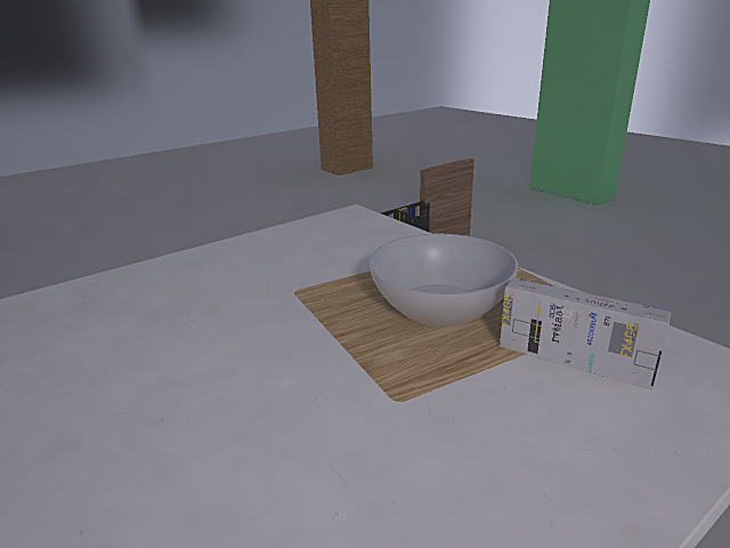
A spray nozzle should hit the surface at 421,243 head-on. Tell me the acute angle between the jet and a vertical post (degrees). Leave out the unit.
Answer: 76
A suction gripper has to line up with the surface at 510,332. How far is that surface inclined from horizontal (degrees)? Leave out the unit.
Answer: 90
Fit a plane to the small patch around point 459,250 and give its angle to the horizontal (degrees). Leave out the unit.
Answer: 68
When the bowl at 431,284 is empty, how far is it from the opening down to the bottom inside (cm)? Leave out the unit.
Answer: 6.5
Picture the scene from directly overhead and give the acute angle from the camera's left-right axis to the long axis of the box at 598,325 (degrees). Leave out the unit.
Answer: 32
